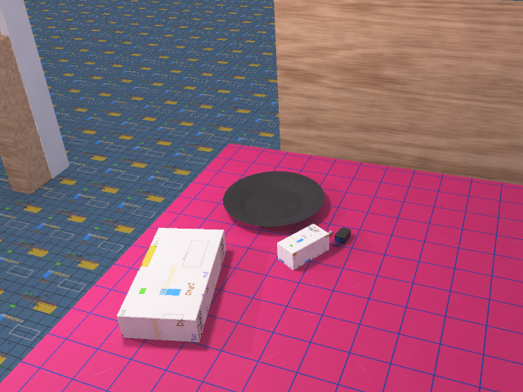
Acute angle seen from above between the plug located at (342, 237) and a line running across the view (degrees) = 57
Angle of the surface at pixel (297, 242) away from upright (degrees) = 90
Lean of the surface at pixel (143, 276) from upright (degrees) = 90
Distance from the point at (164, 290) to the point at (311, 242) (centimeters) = 22.7
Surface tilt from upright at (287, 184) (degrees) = 66
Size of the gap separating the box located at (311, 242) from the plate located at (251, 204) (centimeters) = 3.0
